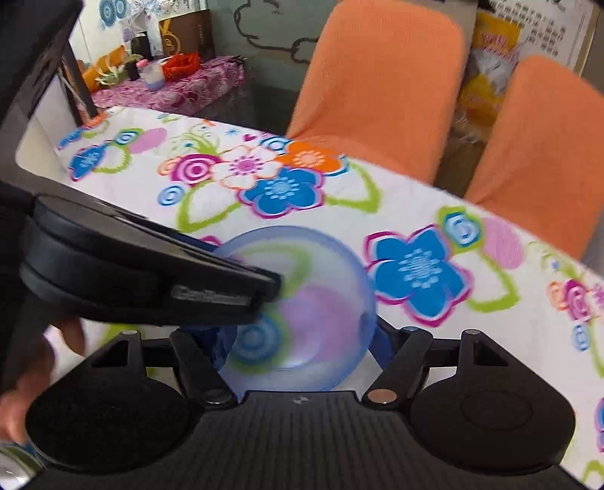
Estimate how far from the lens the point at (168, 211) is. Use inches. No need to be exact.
About 9 in
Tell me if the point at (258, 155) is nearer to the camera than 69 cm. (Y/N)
Y
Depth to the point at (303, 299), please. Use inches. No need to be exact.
About 7 in
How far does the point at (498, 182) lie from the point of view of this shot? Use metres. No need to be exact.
About 0.53 m
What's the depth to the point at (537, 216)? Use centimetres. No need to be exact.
About 52 cm
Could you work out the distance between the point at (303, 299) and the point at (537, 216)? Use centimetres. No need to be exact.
About 68 cm
